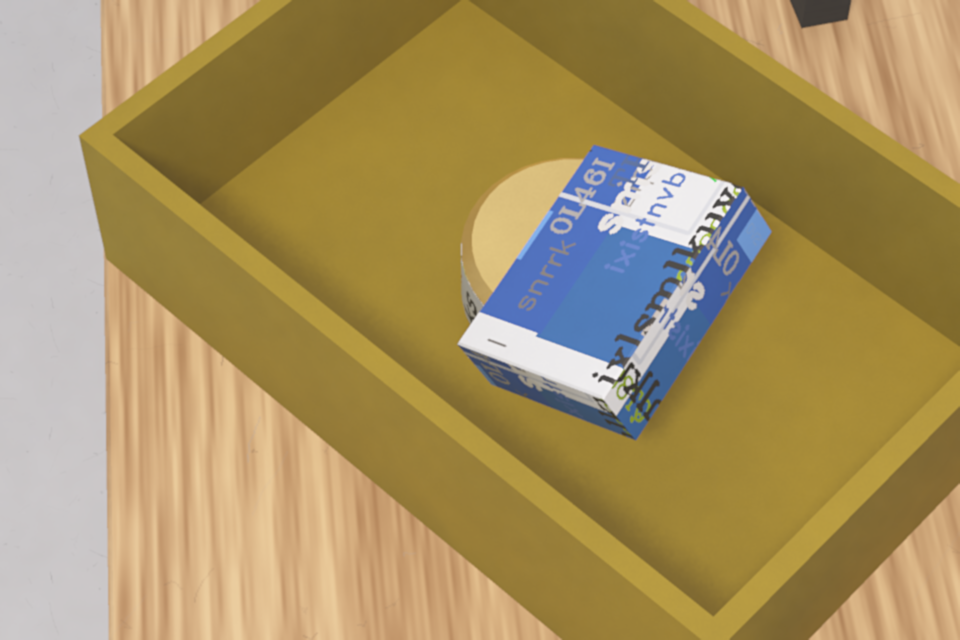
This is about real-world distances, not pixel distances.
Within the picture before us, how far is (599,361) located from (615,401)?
0.015 m

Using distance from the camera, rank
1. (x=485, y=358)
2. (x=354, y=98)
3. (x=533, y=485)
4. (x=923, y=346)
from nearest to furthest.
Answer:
(x=533, y=485)
(x=485, y=358)
(x=923, y=346)
(x=354, y=98)

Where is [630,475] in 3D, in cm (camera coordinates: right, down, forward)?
(5.4, 5.6, 84.7)

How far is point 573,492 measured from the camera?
2.766ft

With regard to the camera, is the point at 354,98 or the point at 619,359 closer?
the point at 619,359

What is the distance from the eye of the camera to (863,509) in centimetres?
76.2

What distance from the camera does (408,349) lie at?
0.879m

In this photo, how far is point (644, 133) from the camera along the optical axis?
0.938 meters

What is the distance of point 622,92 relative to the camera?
93.8 centimetres

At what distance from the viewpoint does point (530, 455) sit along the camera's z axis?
852mm

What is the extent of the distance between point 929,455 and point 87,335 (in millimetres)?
1013

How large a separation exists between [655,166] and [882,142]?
8.7cm

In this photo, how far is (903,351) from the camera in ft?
2.880

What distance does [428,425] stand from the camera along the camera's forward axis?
77.9cm

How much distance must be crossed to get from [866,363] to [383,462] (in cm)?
18.7

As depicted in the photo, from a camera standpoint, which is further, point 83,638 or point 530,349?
point 83,638

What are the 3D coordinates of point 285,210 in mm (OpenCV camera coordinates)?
(-76, -43, 916)
